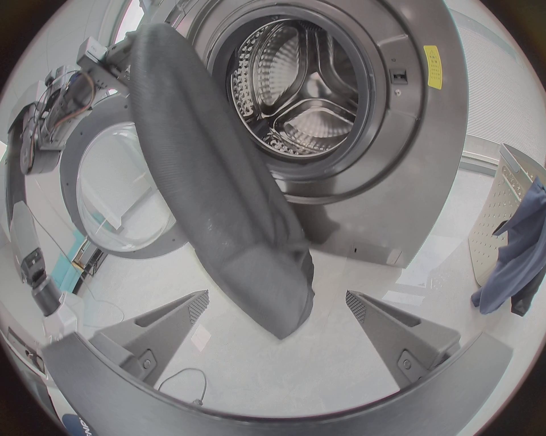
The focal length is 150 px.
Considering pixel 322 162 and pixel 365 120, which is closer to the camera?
pixel 365 120

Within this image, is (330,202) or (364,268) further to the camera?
(364,268)

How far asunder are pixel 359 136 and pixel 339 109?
0.302 metres

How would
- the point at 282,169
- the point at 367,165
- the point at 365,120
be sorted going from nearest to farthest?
the point at 365,120, the point at 367,165, the point at 282,169

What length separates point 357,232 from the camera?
308 millimetres

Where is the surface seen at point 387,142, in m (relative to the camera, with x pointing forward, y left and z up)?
(0.169, -0.167, 0.110)

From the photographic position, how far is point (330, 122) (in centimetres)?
42.9

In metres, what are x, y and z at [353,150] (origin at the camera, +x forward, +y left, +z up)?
(0.206, -0.128, 0.107)

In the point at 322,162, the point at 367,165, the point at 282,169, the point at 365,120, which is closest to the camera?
the point at 365,120

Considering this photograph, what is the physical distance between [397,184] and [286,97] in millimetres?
461

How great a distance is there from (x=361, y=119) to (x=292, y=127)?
1.358 ft

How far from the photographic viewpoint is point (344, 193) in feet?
0.886

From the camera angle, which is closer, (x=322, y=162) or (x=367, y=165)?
(x=367, y=165)

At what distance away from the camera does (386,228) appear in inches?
9.96

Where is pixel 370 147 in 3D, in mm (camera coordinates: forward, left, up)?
(190, -150, 108)

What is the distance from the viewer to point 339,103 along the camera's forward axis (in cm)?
36.1

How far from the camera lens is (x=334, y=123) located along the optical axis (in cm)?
42.4

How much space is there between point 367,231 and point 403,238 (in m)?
0.081

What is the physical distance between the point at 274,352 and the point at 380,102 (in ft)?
1.733

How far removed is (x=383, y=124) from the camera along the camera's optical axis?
15.5cm

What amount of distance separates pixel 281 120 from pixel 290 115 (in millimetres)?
42

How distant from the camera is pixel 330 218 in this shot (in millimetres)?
325

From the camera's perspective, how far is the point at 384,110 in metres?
0.141
